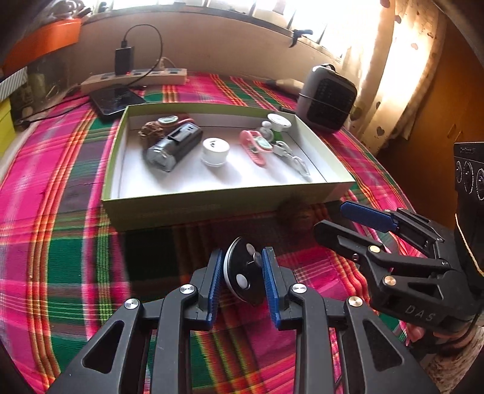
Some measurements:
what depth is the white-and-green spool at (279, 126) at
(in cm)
about 23.0 cm
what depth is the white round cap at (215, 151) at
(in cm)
about 17.3 cm
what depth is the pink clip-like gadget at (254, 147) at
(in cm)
about 21.3 cm
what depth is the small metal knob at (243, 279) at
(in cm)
about 10.6 cm
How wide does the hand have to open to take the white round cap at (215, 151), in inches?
about 1.0 in
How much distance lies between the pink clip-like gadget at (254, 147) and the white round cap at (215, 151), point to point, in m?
about 0.059 m
